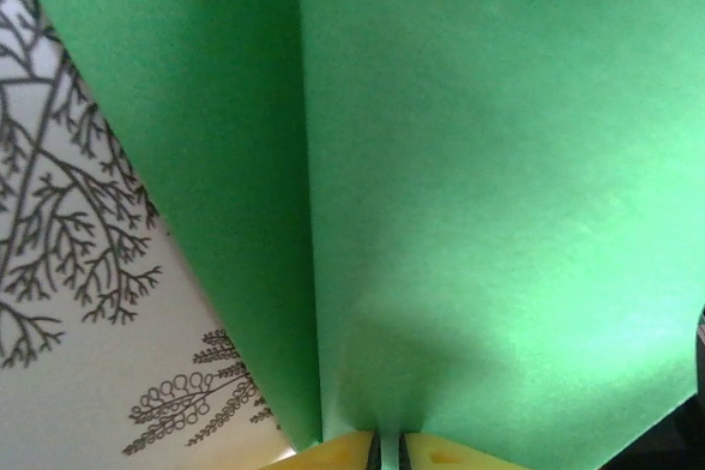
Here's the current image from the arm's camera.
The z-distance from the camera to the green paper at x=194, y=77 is 62 millimeters.
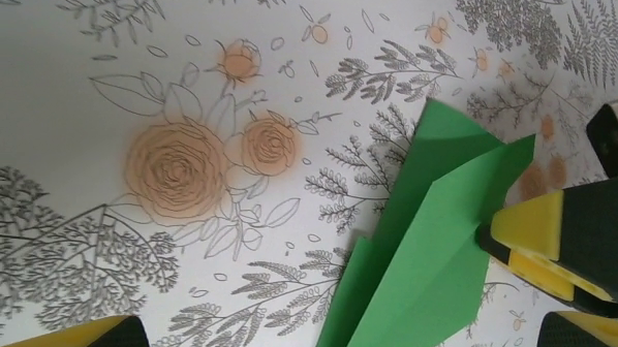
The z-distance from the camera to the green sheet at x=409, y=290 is 203 millimeters.
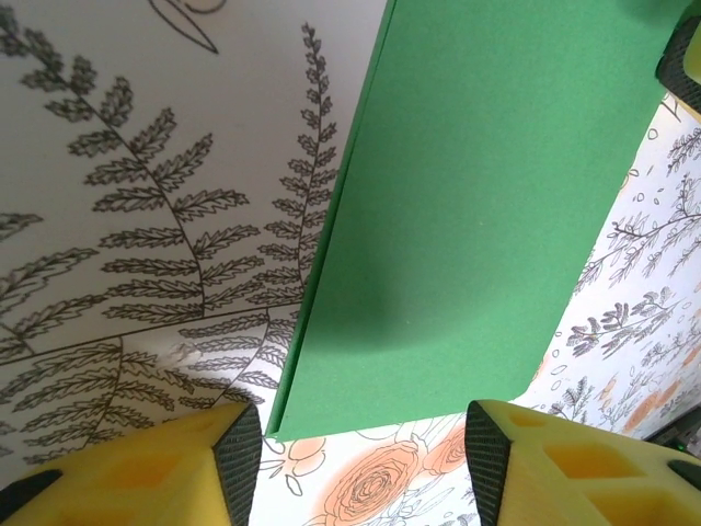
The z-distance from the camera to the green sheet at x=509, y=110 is 90 millimeters.
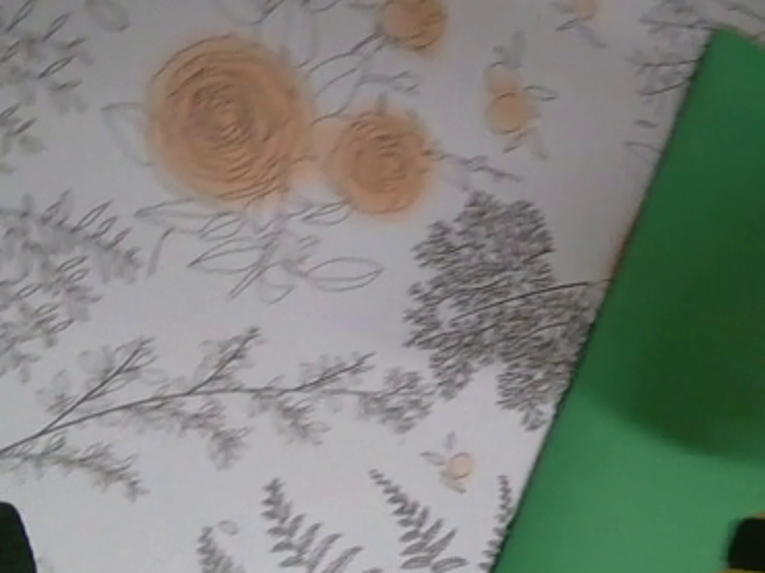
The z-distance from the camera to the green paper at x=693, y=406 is 273 millimeters.
